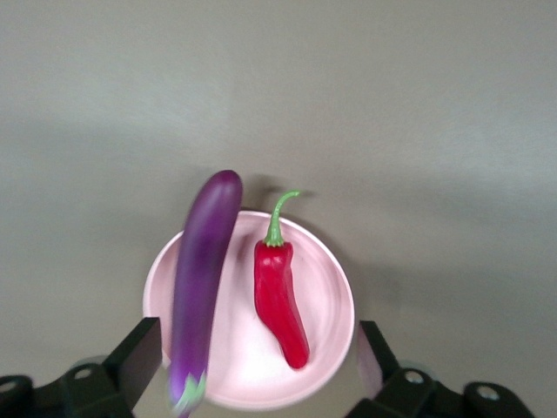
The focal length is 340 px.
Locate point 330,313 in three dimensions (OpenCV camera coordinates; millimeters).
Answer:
(46, 95, 315)

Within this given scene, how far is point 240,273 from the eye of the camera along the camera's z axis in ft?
1.06

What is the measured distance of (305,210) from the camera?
0.31 metres

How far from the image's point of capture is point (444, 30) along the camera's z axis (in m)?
0.28

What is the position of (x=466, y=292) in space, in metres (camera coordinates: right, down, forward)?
(0.174, 0.075, 0.315)

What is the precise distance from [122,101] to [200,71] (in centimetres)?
7.9

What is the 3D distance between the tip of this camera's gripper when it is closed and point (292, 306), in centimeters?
14.7

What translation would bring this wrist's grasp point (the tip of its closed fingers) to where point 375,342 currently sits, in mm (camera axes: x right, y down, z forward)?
(47, -12, -35)

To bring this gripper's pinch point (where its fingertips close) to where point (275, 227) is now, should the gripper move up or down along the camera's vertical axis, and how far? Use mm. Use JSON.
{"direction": "up", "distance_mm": 50}

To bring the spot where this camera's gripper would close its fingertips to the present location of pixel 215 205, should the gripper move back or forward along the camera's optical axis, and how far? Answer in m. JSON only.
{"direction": "forward", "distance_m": 0.087}

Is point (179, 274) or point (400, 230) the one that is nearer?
point (179, 274)

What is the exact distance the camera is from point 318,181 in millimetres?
308

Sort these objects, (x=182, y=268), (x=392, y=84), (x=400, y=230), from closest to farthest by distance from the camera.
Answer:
1. (x=182, y=268)
2. (x=392, y=84)
3. (x=400, y=230)

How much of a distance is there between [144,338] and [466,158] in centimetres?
28.8

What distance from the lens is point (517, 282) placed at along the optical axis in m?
0.31

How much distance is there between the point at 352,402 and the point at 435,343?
0.10m

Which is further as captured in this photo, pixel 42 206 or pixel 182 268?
pixel 42 206

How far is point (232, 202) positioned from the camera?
25.5cm

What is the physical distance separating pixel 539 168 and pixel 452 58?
0.12 m

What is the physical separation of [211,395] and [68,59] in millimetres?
347

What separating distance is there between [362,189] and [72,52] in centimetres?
29.3

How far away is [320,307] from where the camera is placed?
12.51 inches

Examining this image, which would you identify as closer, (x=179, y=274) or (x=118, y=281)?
(x=179, y=274)

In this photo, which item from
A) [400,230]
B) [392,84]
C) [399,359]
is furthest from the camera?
[399,359]

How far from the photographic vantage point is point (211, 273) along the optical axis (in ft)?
0.89

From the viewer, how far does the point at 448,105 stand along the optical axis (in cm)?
28.7

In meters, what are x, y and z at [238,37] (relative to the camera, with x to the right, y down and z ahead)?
(-0.038, -0.152, 0.292)
